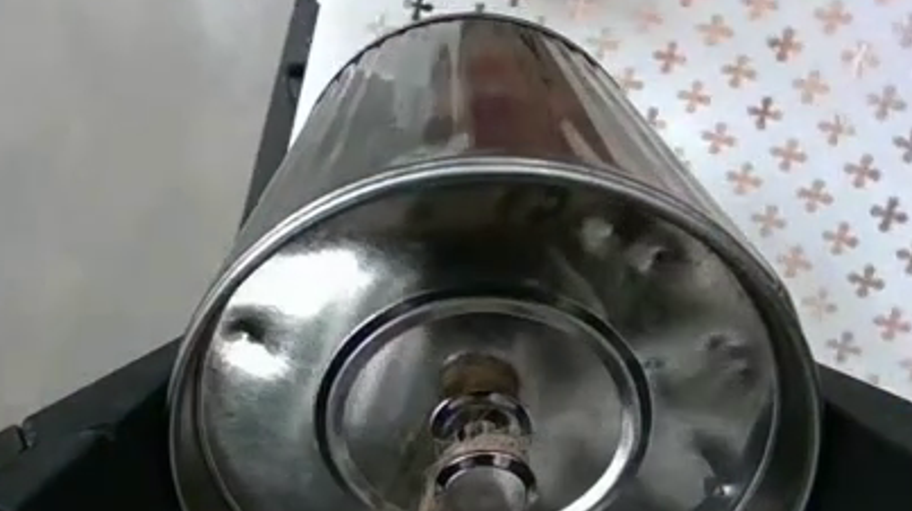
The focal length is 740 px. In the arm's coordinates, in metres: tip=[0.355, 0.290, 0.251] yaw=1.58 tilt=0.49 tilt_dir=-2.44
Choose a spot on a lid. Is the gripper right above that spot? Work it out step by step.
Lid: at (234, 353)
Spot straight below the gripper: (476, 386)
Error right in the picture ≈ -0.018 m
Error up in the picture ≈ 0.008 m
Picture right, in the arm's axes = (cos(yaw), sin(yaw)) = (cos(1.58), sin(1.58)) = (-0.009, 1.000)
Picture up, in the arm's axes = (-sin(yaw), cos(yaw)) = (-1.000, -0.009)
Move = error right · picture right + error up · picture up = -0.018 · (-0.009, 1.000) + 0.008 · (-1.000, -0.009) = (-0.008, -0.018) m
New position = tip + move = (0.355, 0.290) + (-0.008, -0.018) = (0.347, 0.272) m
Distance to move = √((-0.008)² + (-0.018)²) = 0.01970 m
Lined up (within 0.02 m)? 0.01970 < 0.02, so yes
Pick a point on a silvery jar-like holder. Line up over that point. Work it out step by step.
Silvery jar-like holder: at (496, 231)
Spot straight below the gripper: (476, 386)
Error right in the picture ≈ 0.010 m
Error up in the picture ≈ 0.021 m
Picture right, in the arm's axes = (cos(yaw), sin(yaw)) = (cos(1.58), sin(1.58)) = (-0.009, 1.000)
Picture up, in the arm's axes = (-sin(yaw), cos(yaw)) = (-1.000, -0.009)
Move = error right · picture right + error up · picture up = 0.010 · (-0.009, 1.000) + 0.021 · (-1.000, -0.009) = (-0.021, 0.010) m
New position = tip + move = (0.355, 0.290) + (-0.021, 0.010) = (0.334, 0.300) m
Distance to move = √((-0.021)² + 0.010²) = 0.023 m
Lined up before moving (within 0.02 m)? 0.023 ≥ 0.02, so no
